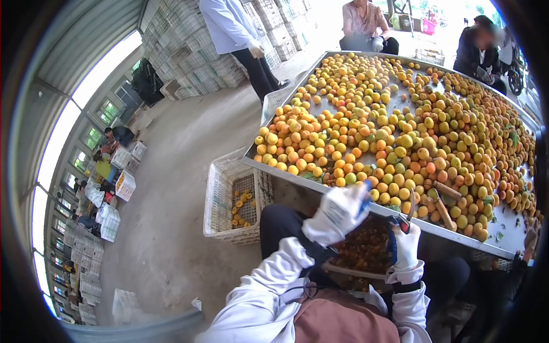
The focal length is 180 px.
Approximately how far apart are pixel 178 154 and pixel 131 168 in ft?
4.526

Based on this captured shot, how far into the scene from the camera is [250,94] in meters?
1.919

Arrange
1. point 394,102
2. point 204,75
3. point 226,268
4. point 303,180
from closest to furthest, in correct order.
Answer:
point 303,180 < point 394,102 < point 226,268 < point 204,75

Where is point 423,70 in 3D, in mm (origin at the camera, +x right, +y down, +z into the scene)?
(881, -627, 674)

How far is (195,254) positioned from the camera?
1069 millimetres

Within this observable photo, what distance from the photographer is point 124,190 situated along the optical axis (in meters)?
1.784

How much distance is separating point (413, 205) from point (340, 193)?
165 mm

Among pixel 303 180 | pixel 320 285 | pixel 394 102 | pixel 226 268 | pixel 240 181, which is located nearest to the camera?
pixel 320 285

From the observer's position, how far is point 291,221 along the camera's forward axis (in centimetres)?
47.7

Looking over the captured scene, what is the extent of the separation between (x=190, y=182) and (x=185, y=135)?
0.864 metres

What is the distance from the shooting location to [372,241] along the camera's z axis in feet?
2.238

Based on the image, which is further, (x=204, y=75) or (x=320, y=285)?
(x=204, y=75)

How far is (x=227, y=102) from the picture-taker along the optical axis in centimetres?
204.9

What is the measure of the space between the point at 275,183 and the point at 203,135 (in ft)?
4.059

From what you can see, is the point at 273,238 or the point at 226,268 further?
the point at 226,268

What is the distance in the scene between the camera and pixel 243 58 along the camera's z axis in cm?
116.7

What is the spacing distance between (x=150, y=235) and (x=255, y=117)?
1.670 meters

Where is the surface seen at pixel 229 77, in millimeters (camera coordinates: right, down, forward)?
(-699, -1263, 2051)

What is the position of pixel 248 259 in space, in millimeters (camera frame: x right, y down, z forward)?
(-191, 511, 913)

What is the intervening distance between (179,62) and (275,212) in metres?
2.896

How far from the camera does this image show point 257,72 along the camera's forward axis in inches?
49.67

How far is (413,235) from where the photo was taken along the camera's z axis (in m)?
0.280
